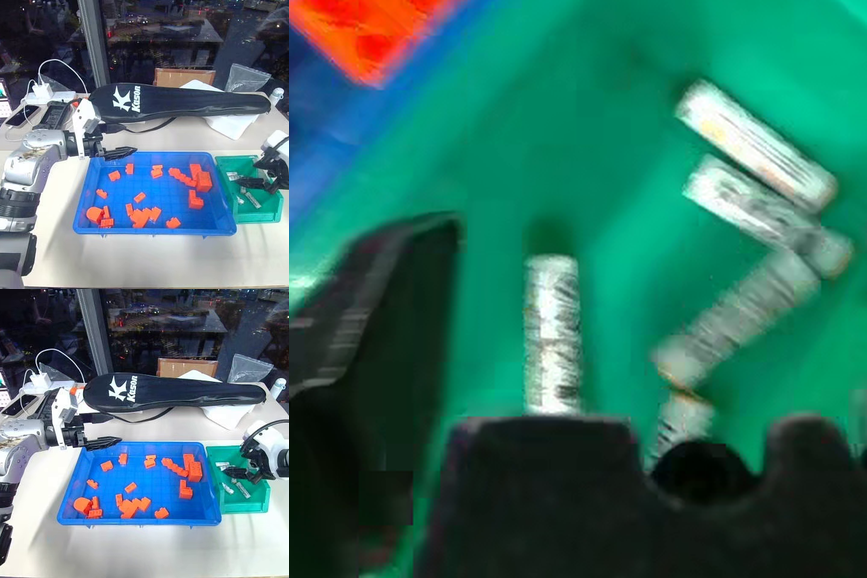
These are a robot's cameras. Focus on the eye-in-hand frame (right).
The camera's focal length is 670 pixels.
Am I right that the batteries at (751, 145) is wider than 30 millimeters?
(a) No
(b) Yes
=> a
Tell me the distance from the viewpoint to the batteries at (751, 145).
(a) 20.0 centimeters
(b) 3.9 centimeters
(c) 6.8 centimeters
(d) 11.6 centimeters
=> a
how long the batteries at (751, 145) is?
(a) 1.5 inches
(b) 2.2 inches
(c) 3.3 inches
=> b
